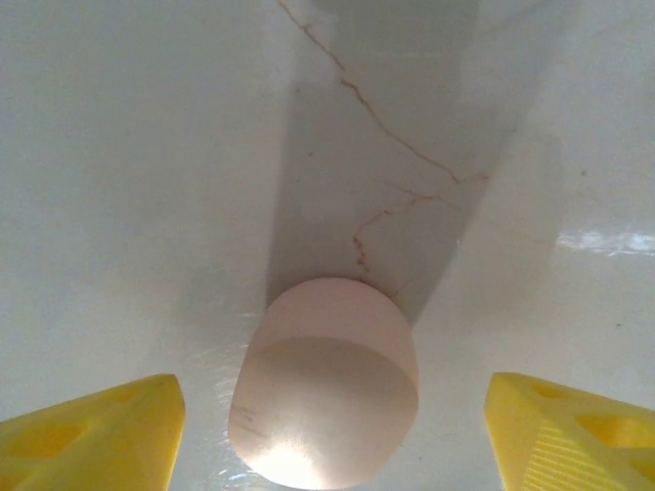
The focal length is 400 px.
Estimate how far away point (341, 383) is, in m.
0.086
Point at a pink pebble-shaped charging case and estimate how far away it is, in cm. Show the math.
Location: (328, 384)
Endpoints: (244, 357), (416, 415)
Size in pixels = sqrt((416 - 244)^2 + (415 - 357)^2) = 182 px
Actual size ≈ 4.0 cm
Distance = focal length * actual size / size in pixels = 400 * 4.0 / 182 = 8.8 cm
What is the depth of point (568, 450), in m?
0.064
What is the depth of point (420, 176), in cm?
8.3
